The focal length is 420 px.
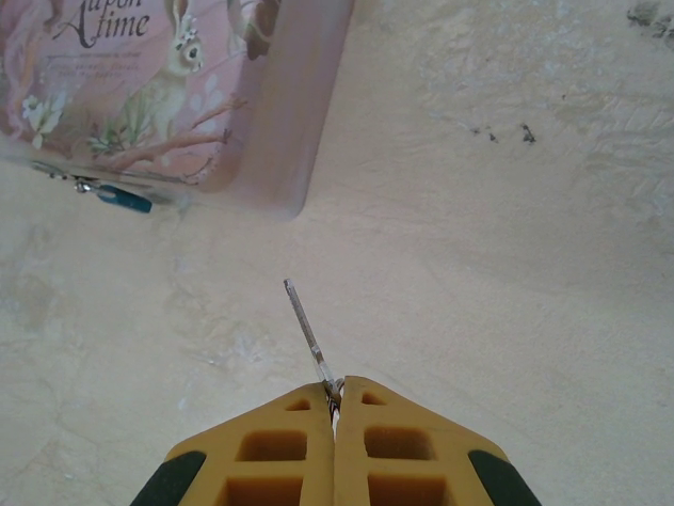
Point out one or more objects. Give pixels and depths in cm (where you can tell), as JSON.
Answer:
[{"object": "padlock", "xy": [124, 196], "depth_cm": 26.6}, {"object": "thin silvery key", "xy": [307, 329]}]

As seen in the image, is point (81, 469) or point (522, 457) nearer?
point (522, 457)

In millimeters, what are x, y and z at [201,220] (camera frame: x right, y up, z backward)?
(-90, 22, -278)

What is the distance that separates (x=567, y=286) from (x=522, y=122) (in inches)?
3.30

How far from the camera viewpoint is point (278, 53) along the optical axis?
7.53 inches

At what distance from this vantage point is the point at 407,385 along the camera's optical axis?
0.699 ft

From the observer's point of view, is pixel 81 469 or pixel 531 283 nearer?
pixel 531 283

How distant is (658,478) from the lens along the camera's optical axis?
17.1cm

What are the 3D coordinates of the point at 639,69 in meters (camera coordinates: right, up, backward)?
(0.140, 0.085, -0.193)

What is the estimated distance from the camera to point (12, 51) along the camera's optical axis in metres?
0.241

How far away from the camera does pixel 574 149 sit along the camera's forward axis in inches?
7.83

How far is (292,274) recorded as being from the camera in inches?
9.71

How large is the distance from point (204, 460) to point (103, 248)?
29.3 centimetres

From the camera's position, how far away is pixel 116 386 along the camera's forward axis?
0.938 ft

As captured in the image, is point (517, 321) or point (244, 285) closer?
point (517, 321)

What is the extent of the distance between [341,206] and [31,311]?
0.272 m

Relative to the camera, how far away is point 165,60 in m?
0.191

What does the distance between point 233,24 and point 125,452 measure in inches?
10.51
